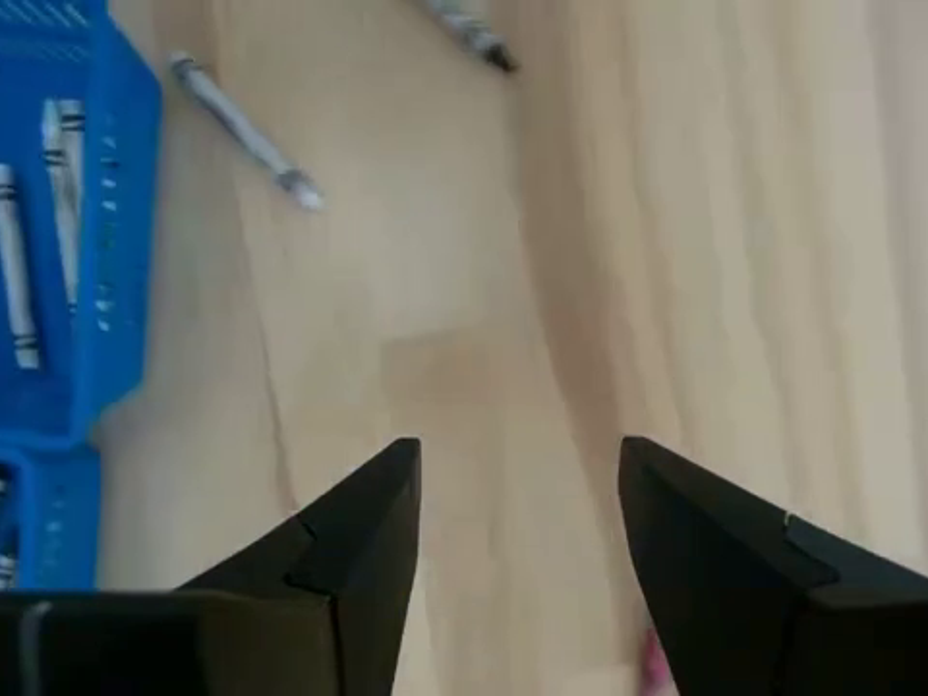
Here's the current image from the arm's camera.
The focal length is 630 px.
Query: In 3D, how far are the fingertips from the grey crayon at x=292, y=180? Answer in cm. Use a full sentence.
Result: The grey crayon at x=292, y=180 lies roughly 18.3 cm from the fingertips.
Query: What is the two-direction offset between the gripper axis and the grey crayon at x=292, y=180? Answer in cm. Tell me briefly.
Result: It's 8.0 cm left and 3.2 cm up.
